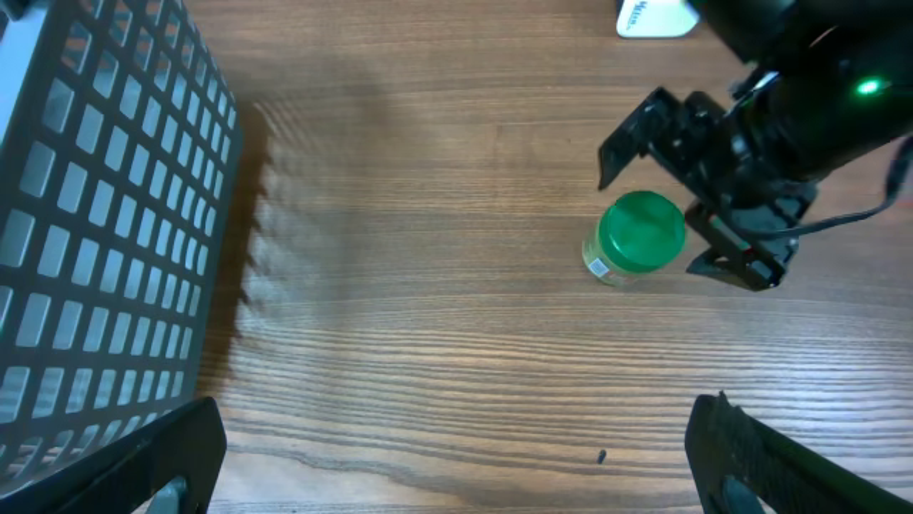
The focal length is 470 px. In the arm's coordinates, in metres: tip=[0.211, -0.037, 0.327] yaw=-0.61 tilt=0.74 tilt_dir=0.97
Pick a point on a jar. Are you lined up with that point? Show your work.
Jar: at (636, 234)
Going straight down, the gripper lands at: (458, 399)
Offset right in the picture: about 0.144 m
Offset up in the picture: about 0.130 m
Picture right, in the arm's axes = (cos(yaw), sin(yaw)) = (cos(-0.61), sin(-0.61)) = (0.820, -0.573)
Picture up, in the arm's axes = (-sin(yaw), cos(yaw)) = (0.573, 0.820)
Move = offset right * picture right + offset up * picture up = 0.144 * (0.820, -0.573) + 0.130 * (0.573, 0.820) = (0.193, 0.024) m
Goal = tip + move = (0.211, -0.037) + (0.193, 0.024) = (0.404, -0.013) m
Distance to move = sqrt(0.193^2 + 0.024^2) = 0.194 m
Lined up (within 0.02 m)? 0.194 >= 0.02, so no
